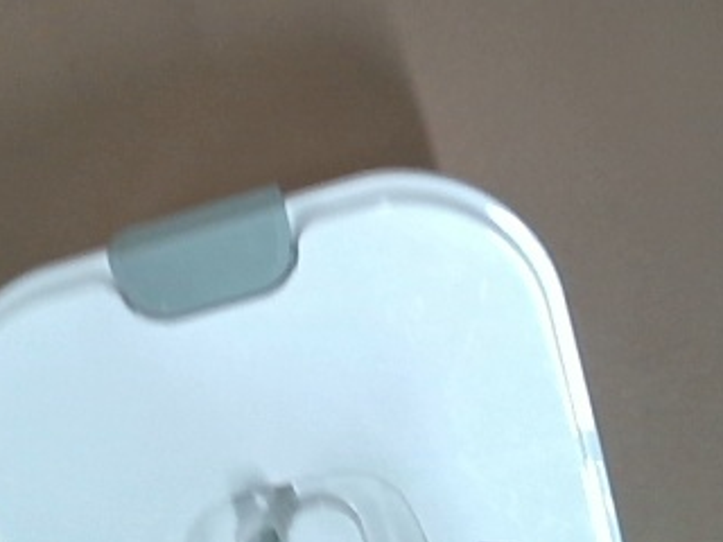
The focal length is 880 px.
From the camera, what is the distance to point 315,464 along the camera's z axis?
331mm

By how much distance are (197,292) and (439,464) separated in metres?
0.112

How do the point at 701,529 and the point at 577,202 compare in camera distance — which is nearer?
the point at 577,202

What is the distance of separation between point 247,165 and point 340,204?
159 millimetres

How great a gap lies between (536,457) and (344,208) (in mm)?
120

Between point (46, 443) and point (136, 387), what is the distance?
4.3 cm

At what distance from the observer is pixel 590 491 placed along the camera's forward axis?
34.3cm

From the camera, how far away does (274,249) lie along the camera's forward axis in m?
0.302

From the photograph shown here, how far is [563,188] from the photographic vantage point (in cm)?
46.8

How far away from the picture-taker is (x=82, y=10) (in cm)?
42.5

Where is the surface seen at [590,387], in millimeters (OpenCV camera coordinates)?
(125, 64, 499)

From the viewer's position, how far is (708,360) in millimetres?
499

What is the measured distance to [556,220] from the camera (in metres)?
0.472

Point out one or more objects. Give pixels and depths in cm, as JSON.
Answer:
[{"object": "box", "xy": [288, 452], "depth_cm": 32.9}]

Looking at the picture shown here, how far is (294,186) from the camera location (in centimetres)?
45.7

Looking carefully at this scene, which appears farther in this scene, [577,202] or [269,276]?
[577,202]

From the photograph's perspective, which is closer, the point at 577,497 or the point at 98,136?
the point at 577,497

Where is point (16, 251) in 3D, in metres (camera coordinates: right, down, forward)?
(-0.186, -0.010, 0.456)
